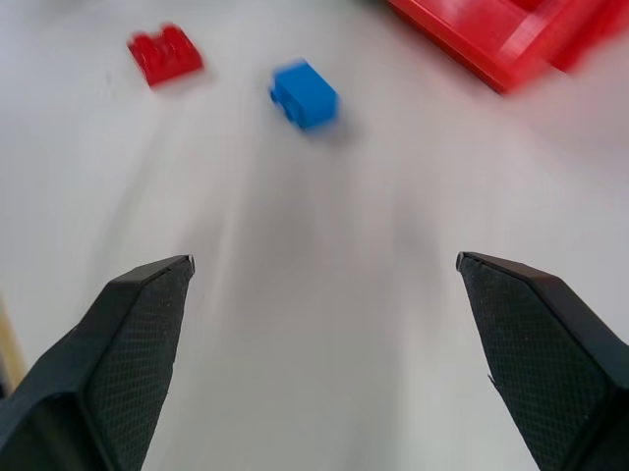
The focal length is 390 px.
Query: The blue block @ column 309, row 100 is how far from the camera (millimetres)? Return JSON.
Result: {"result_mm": 191}
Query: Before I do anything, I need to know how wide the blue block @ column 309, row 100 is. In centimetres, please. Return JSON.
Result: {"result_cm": 4}
